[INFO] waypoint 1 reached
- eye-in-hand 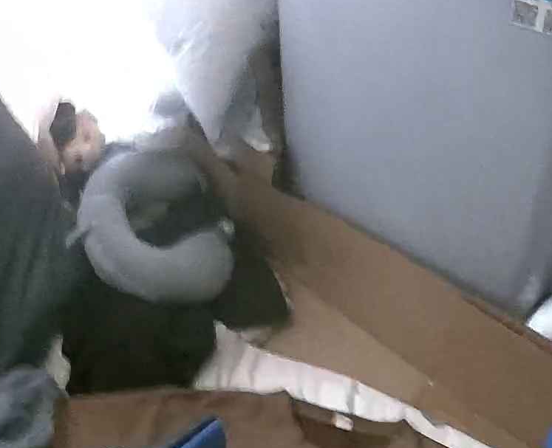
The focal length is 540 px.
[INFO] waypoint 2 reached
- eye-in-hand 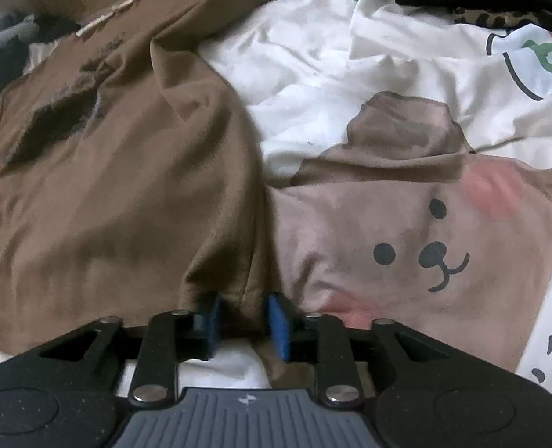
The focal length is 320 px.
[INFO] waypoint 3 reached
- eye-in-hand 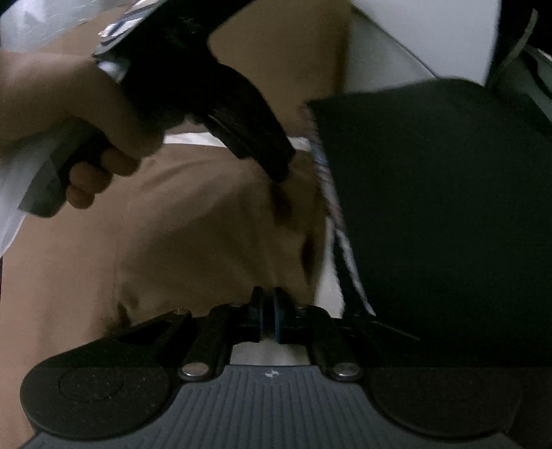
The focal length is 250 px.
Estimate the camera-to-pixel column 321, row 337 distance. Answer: around 7.3 cm
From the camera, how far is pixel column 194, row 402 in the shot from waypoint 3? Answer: around 4.4 cm
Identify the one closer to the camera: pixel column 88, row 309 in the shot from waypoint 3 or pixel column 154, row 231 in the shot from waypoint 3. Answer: pixel column 88, row 309 in the shot from waypoint 3
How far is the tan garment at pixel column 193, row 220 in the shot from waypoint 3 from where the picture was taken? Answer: around 18.7 cm
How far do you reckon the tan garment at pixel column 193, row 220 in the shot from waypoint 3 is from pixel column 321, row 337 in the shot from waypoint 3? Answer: around 14.2 cm
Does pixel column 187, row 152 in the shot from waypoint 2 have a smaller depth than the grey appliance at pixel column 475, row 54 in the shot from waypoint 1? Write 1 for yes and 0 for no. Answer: 1
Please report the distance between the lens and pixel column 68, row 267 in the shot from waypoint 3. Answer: around 15.1 cm
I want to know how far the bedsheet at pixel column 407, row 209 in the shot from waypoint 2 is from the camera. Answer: around 15.5 cm
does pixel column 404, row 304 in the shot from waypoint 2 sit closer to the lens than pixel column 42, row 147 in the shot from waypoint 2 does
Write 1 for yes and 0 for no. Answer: 1
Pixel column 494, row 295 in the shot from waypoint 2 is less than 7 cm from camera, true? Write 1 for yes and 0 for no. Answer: 0
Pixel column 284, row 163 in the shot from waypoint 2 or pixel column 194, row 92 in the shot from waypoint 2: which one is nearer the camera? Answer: pixel column 284, row 163 in the shot from waypoint 2
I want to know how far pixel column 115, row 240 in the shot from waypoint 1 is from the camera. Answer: around 82.4 cm
